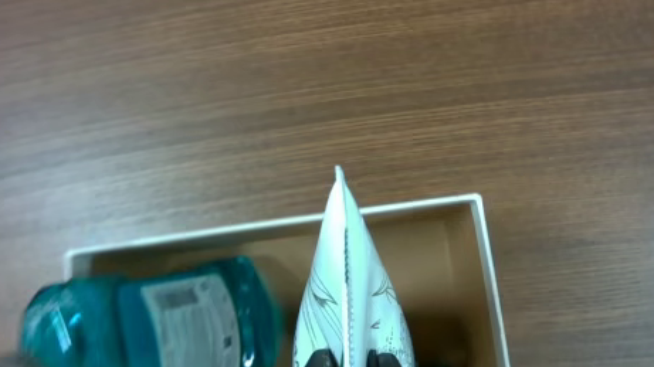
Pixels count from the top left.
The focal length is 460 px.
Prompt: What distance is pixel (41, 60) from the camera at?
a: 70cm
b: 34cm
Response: b: 34cm

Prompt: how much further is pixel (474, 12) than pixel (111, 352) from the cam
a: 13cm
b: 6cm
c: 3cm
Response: a: 13cm

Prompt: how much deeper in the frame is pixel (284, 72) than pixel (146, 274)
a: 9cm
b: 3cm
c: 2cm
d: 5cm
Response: d: 5cm

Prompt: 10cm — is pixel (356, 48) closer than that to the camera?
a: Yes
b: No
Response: b: No

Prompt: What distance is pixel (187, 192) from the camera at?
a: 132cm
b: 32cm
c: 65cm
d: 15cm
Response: b: 32cm

